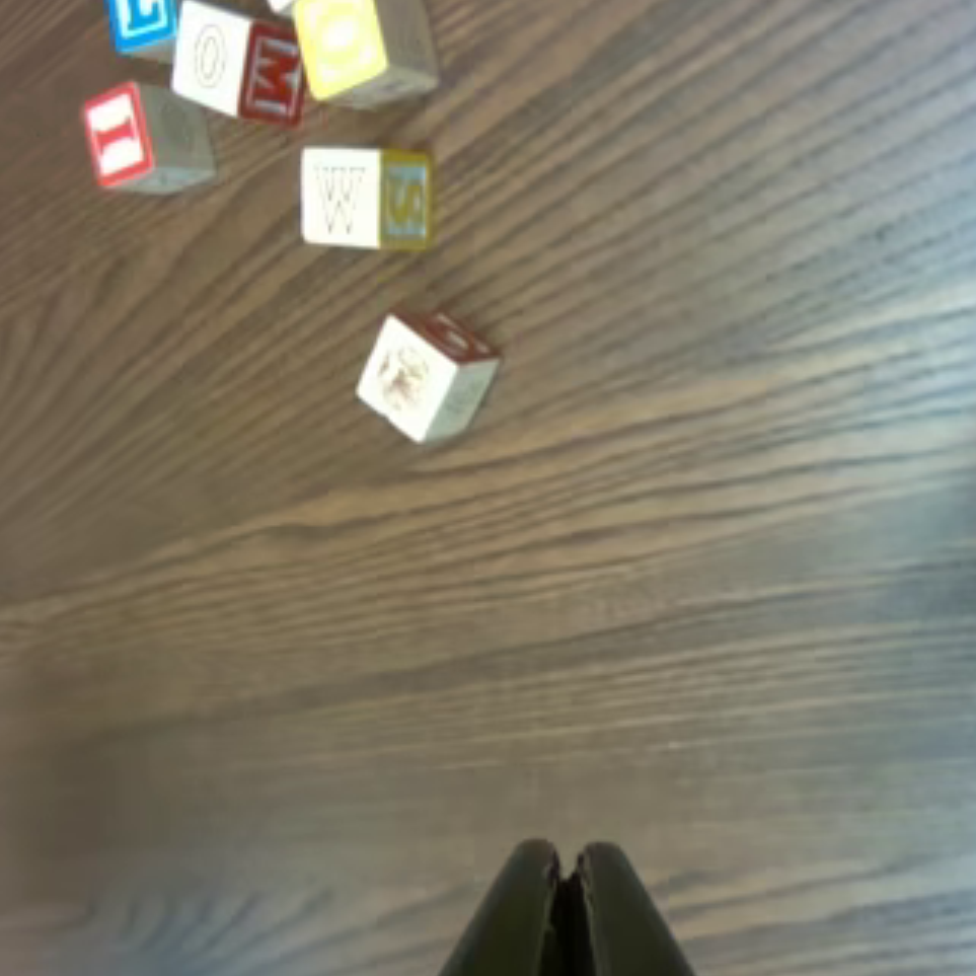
**Question:** State whether the pale wooden cube at (433, 360) appears left or right of the gripper. Format: JSON
**Answer:** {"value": "left"}

**Question:** Estimate the camera's range to the pale wooden cube at (433, 360). In inches, please. Format: JSON
**Answer:** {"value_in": 12.1}

